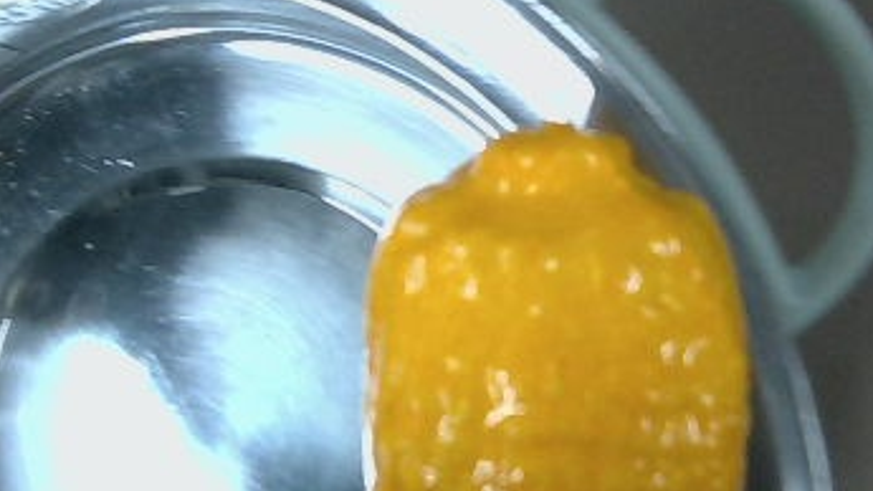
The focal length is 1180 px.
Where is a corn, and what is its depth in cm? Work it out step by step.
Position in the image: (557, 320)
Opposite edges: (370, 461), (742, 461)
Size in the image = 742 - 370 = 372 px
Physical size ≈ 4.0 cm
Distance = focal length · physical size / size in the image = 1180 · 4.0 / 372 = 12.7 cm
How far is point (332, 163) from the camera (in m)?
0.261
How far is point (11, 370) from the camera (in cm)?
26.5
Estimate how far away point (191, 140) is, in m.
0.264
